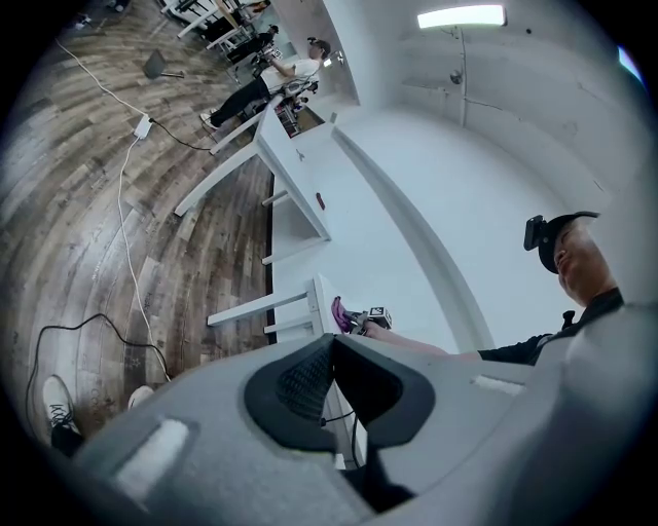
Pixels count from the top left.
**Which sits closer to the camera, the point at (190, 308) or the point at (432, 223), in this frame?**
point at (190, 308)

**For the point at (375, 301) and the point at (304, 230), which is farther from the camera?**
point at (304, 230)

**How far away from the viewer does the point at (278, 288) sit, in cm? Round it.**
133

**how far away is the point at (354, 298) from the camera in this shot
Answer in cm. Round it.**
108

